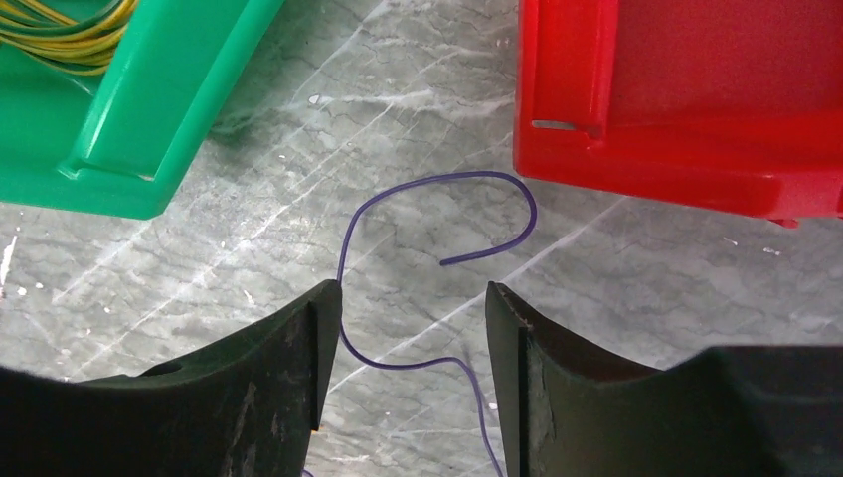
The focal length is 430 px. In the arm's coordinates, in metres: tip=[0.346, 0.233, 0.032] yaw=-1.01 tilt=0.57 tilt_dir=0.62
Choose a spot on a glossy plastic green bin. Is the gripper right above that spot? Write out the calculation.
Glossy plastic green bin: pixel (103, 134)
Spot straight below the gripper: (417, 264)
Gap right in the image ≈ -0.082 m
Gap up in the image ≈ 0.054 m
Image right, in the arm's axes = (cos(yaw), sin(yaw)) = (cos(-1.01), sin(-1.01)) = (0.532, -0.847)
Image up, in the arm's axes = (-sin(yaw), cos(yaw)) = (0.847, 0.532)
Move = gap right · image right + gap up · image up = -0.082 · (0.532, -0.847) + 0.054 · (0.847, 0.532) = (0.002, 0.098) m
Goal = tip + move = (0.346, 0.233) + (0.002, 0.098) = (0.348, 0.331) m
Length of the move = √(0.002² + 0.098²) = 0.098 m
Lined up (within 0.02 m)? 0.098 ≥ 0.02, so no
